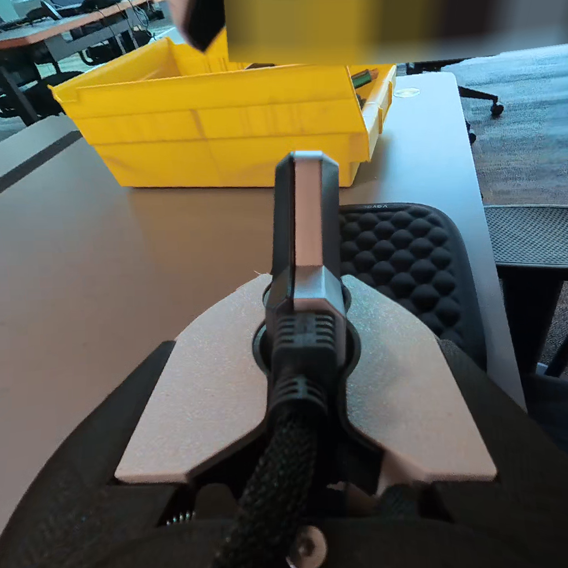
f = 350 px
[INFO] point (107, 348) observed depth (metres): 0.243
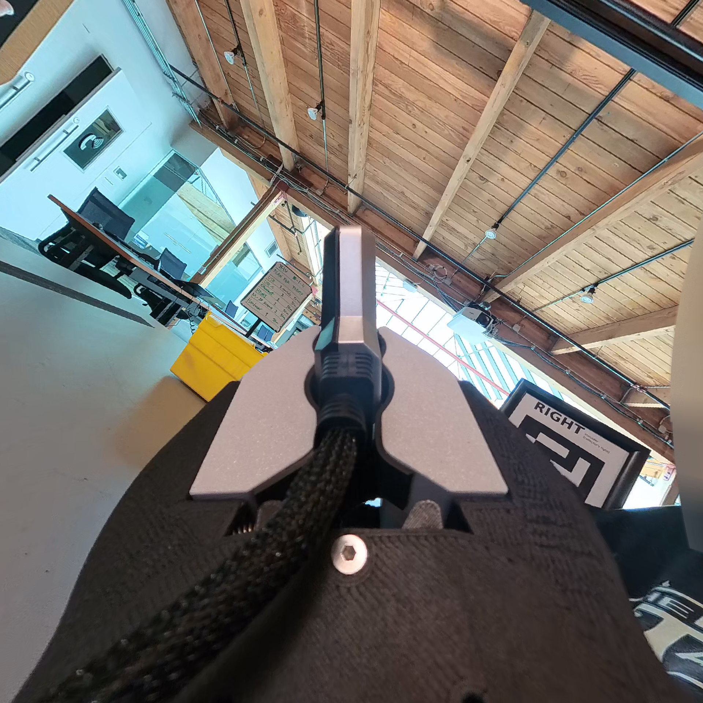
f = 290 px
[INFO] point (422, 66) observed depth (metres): 2.512
